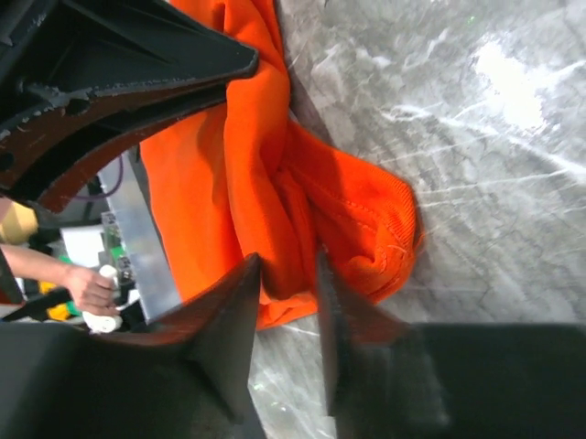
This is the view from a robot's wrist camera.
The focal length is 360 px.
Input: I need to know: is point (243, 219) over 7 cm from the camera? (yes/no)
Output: Yes
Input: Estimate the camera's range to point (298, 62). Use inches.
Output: 7 in
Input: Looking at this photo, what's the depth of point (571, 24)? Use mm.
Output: 88 mm
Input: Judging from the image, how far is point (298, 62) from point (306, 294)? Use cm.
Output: 11 cm
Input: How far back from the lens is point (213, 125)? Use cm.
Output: 20 cm
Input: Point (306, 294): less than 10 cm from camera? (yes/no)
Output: No
